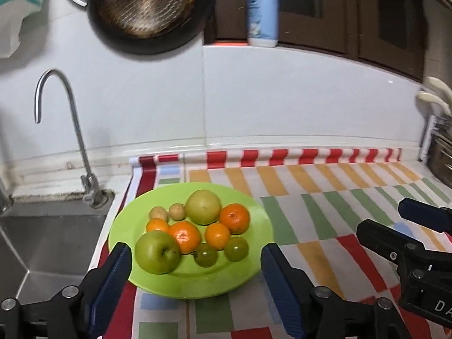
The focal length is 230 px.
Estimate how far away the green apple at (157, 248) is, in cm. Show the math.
Physical span ≈ 4.8 cm
Edge pixels: (156, 274), (158, 230)
Apparent span = sqrt((158 - 156)^2 + (274 - 230)^2) = 44 px
Depth = focal length * physical span / apparent span = 230 * 4.8 / 44 = 25.1 cm
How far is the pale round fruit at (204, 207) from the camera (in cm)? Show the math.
Physical span ≈ 4.8 cm
Edge pixels: (186, 202), (220, 212)
Apparent span = sqrt((220 - 186)^2 + (212 - 202)^2) = 35 px
Depth = focal length * physical span / apparent span = 230 * 4.8 / 35 = 31.5 cm
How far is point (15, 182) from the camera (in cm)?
47.4
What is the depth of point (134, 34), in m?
0.316
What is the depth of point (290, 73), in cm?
39.8
